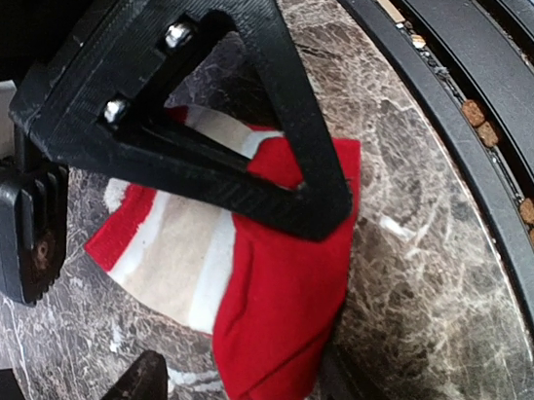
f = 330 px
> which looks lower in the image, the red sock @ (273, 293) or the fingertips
the fingertips
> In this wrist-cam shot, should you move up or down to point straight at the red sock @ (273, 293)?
up
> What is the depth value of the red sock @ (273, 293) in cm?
8.9 centimeters
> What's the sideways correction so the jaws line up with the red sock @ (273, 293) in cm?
right 0.8 centimeters
